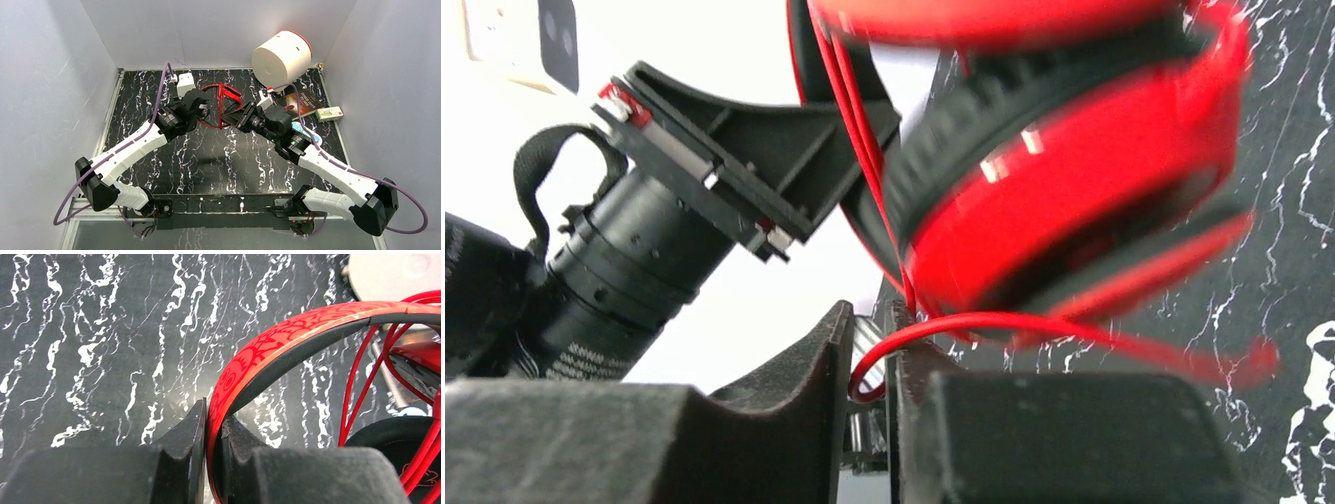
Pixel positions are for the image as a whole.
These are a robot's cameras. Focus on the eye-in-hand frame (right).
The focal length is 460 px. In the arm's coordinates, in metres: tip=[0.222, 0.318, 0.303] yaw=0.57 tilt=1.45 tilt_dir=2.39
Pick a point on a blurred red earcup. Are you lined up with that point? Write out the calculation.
Blurred red earcup: pixel (1065, 189)
Spot straight below the gripper: (1295, 372)
Gap right in the picture ≈ 0.086 m (measured parallel to the ground, though from here the point appears left of the landing spot)
Gap up in the picture ≈ -0.003 m
Picture right, in the arm's axes = (cos(yaw), sin(yaw)) = (cos(0.57), sin(0.57)) = (0.842, 0.540)
Picture up, in the arm's axes = (-sin(yaw), cos(yaw)) = (-0.540, 0.842)
Move = gap right × picture right + gap up × picture up = 0.086 × (0.842, 0.540) + (-0.003) × (-0.540, 0.842) = (0.074, 0.044) m
Target = tip + move = (0.222, 0.318) + (0.074, 0.044) = (0.296, 0.362) m
Distance to move = √(0.074² + 0.044²) = 0.086 m
Lined up (within 0.02 m)? 0.086 ≥ 0.02, so no
